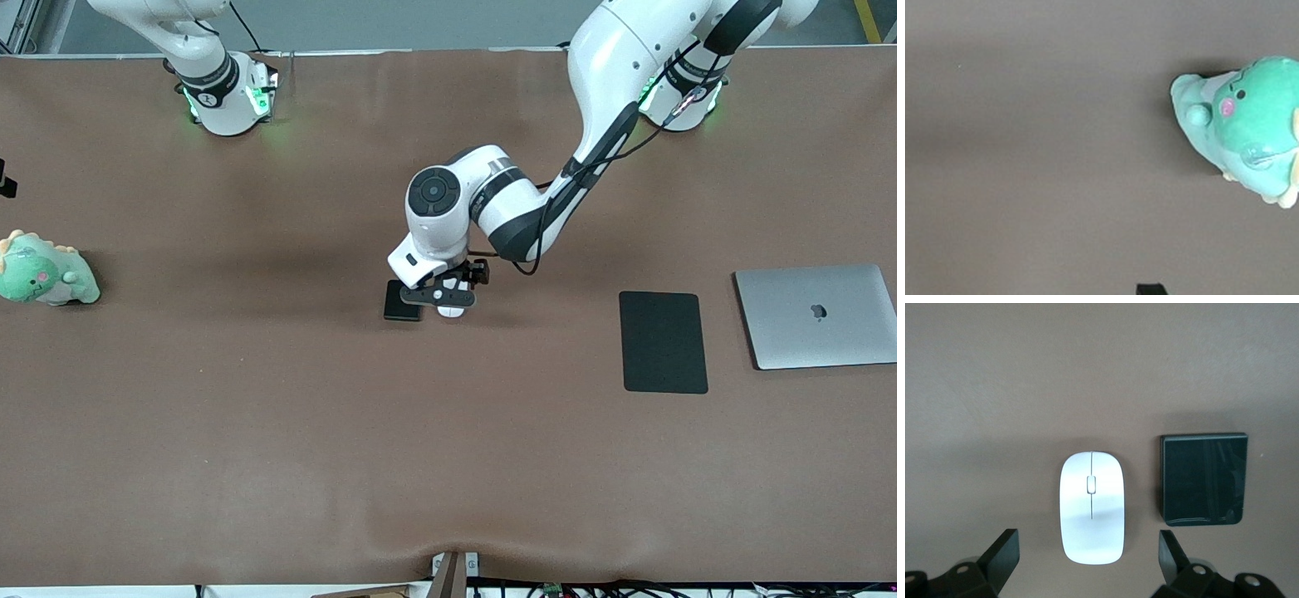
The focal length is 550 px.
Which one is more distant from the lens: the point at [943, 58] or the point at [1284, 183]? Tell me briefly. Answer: the point at [943, 58]
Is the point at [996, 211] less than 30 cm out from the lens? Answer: no
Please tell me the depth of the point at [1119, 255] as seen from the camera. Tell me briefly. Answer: About 70.3 cm from the camera.
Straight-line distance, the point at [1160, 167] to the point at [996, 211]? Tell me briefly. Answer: Straight line: 20.3 cm.
